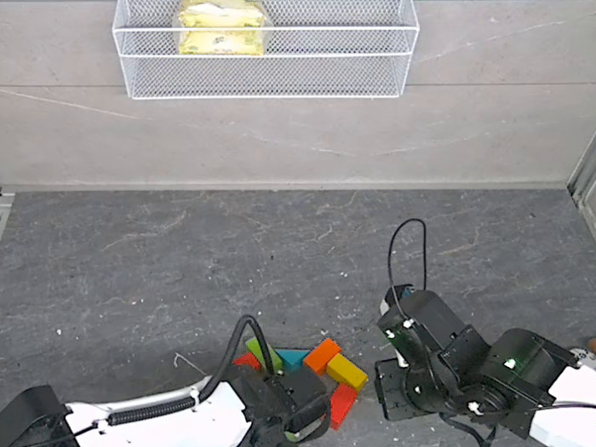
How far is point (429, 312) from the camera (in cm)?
58.9
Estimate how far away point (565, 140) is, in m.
1.187
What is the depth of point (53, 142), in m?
1.189
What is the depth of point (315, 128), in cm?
116.3
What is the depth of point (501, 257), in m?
1.133
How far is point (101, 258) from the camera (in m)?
1.131
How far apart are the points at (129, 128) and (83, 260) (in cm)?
25.9
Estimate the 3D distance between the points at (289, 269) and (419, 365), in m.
0.521
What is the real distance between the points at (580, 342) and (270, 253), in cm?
53.7
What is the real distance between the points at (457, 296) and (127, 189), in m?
0.661
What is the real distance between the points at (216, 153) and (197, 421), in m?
0.726
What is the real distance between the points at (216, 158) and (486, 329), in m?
0.585
